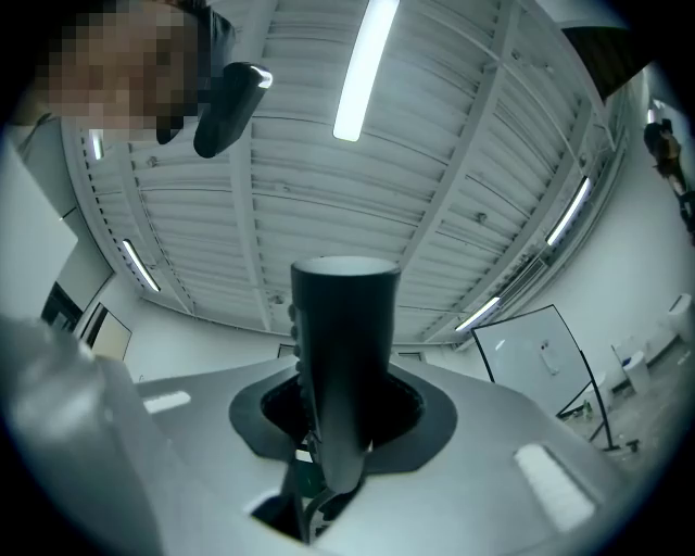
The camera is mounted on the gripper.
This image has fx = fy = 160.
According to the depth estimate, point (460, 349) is 3.71 m from the camera.
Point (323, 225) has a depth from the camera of 1.77 m.
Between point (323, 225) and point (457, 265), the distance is 2.02 m.
